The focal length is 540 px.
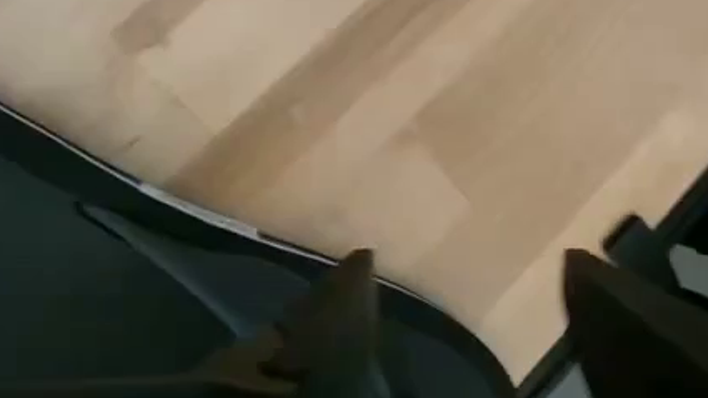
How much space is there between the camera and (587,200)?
0.259 m

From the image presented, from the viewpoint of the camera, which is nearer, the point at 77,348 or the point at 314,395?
the point at 314,395

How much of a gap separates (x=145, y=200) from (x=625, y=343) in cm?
15.4

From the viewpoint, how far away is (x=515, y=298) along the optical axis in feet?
0.842

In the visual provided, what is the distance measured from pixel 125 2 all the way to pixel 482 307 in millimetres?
190

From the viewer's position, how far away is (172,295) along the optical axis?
0.656 feet

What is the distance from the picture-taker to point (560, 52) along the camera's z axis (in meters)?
0.236

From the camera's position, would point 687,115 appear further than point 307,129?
Yes

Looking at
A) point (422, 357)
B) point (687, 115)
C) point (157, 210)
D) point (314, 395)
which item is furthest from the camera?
point (687, 115)

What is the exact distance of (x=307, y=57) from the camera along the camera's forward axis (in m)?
0.201

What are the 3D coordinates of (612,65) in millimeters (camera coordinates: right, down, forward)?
(126, -65, 247)

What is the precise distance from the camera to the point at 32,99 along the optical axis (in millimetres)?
177

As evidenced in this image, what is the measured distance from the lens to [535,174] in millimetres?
246

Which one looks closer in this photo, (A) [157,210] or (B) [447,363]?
(A) [157,210]

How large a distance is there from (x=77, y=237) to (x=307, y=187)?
7.7 centimetres

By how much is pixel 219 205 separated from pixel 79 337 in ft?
0.202

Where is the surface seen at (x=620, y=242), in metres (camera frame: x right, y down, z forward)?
(0.137, 0.022, 0.263)

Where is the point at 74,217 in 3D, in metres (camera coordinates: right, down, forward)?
(-0.088, 0.006, 0.183)

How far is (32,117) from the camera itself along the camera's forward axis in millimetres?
178

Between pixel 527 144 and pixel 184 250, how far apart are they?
0.151 metres

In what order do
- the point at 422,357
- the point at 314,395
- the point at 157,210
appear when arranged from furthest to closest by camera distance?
the point at 422,357
the point at 157,210
the point at 314,395

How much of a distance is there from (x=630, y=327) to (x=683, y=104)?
0.809 ft

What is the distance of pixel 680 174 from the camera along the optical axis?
0.901 feet
